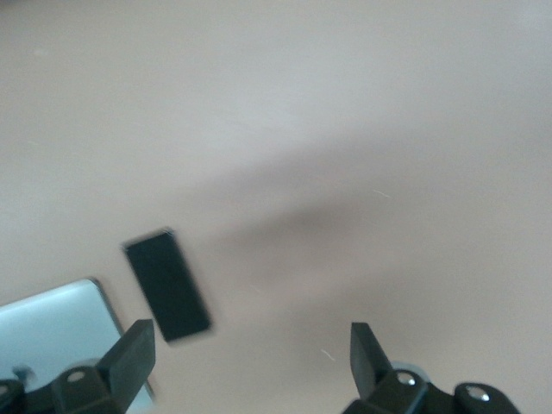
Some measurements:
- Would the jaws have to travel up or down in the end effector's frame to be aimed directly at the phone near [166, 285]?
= down
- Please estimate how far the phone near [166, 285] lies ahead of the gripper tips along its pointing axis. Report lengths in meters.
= 0.294
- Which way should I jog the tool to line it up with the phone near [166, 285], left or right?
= left
